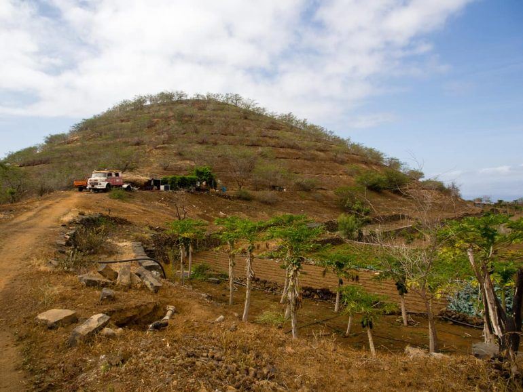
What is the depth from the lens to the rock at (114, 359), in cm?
401.2
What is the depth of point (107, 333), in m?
4.828
